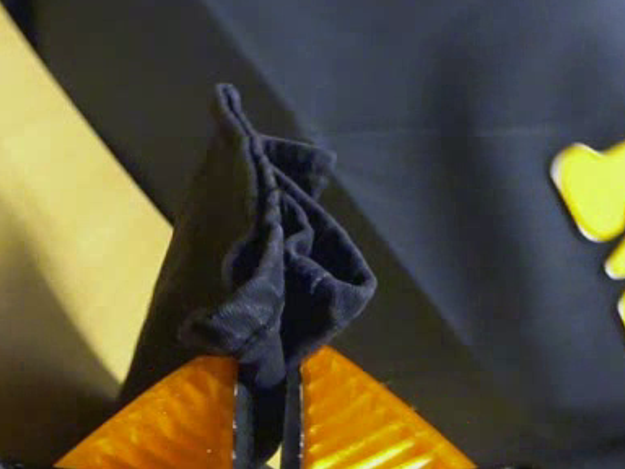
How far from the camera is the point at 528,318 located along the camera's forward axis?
50.4 cm

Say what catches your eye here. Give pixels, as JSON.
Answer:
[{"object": "jeans", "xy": [266, 254]}]

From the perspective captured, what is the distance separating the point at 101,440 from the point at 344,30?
361mm

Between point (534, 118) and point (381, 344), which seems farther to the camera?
point (381, 344)

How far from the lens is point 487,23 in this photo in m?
0.36

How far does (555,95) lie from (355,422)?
0.38 metres

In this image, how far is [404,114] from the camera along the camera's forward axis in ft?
1.31

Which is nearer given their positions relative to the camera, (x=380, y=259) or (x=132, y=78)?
(x=132, y=78)

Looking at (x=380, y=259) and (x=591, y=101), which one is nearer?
(x=591, y=101)

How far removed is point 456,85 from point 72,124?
0.34m

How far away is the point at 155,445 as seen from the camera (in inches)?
3.59

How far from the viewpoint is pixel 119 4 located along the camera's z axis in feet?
1.20

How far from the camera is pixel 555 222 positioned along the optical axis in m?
0.45

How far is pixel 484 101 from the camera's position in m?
0.39

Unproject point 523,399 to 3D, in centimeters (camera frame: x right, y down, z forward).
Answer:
(24.4, 22.9, 55.1)

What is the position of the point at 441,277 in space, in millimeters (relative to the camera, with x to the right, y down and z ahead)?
(123, 50, 487)

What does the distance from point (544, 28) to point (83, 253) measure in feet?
1.37

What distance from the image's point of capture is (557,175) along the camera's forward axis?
0.42 m
